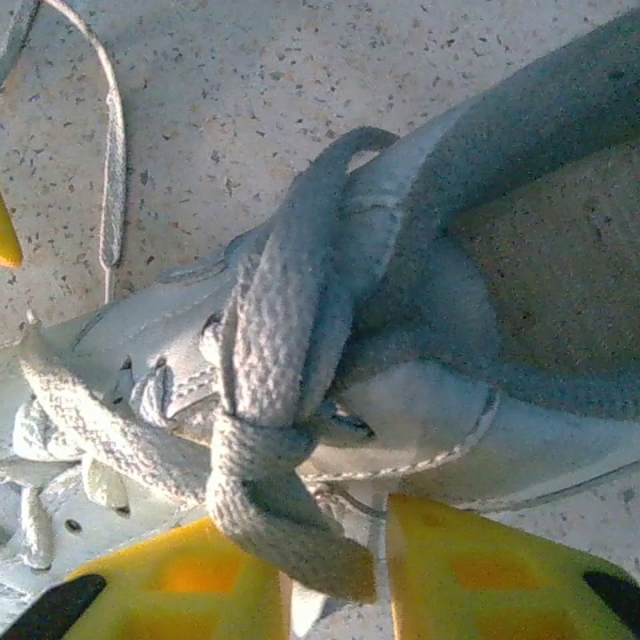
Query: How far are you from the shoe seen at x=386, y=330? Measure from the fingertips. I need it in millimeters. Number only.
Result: 41
